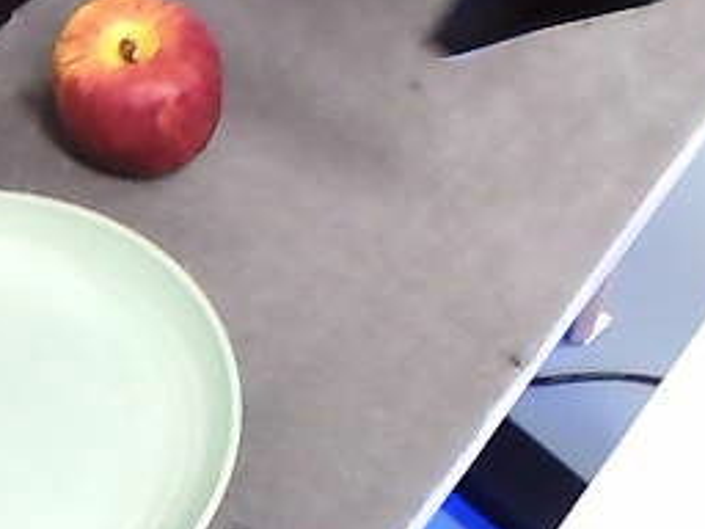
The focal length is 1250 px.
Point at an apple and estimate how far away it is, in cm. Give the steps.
Pixel: (136, 56)
Edges: (56, 82), (221, 82)
Apparent span = 221 - 56 = 165 px
Actual span ~ 6.8 cm
Distance = focal length * actual span / apparent span = 1250 * 6.8 / 165 = 51.5 cm
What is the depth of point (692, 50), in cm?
69.2
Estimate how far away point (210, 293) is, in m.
0.542
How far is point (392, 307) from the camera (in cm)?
55.9
